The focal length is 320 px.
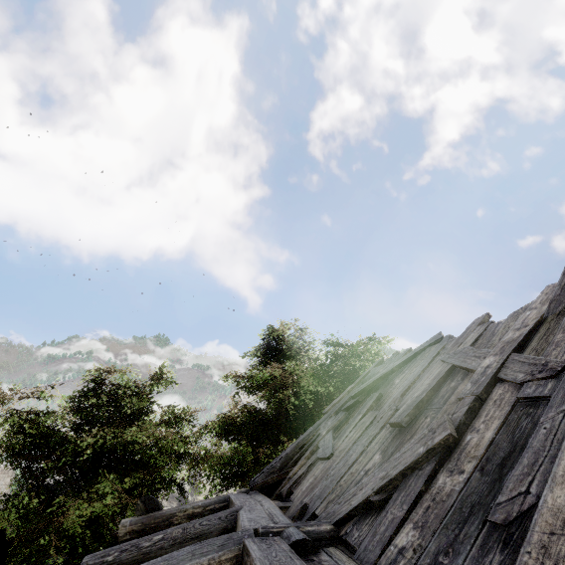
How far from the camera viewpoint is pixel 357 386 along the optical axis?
8.96m

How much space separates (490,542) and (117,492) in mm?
12823

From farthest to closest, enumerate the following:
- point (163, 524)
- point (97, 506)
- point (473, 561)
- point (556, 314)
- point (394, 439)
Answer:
point (97, 506), point (163, 524), point (394, 439), point (556, 314), point (473, 561)

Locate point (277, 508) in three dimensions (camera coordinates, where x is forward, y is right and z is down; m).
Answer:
(4.83, -0.08, 3.47)

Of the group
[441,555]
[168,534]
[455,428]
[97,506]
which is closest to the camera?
[441,555]

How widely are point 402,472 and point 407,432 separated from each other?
3.57 feet

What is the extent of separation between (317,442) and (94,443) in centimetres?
1007

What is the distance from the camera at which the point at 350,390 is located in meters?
9.07

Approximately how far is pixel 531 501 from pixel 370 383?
5429 mm

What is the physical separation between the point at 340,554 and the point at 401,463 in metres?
1.07

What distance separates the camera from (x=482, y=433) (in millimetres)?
3088

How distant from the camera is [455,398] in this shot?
13.6ft

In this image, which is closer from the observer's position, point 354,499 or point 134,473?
point 354,499

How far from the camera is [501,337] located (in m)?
4.54

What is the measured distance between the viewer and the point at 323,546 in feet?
11.3

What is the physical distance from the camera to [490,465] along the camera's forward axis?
2698 mm

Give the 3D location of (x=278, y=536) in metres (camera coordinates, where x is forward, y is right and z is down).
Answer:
(3.37, -0.04, 2.71)

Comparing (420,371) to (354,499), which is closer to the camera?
(354,499)

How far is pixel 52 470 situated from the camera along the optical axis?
1393cm

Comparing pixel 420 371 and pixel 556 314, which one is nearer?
pixel 556 314

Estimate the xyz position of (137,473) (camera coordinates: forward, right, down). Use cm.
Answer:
(1172, -532, 711)

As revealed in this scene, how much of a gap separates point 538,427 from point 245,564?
291cm

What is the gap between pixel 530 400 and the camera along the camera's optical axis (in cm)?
300
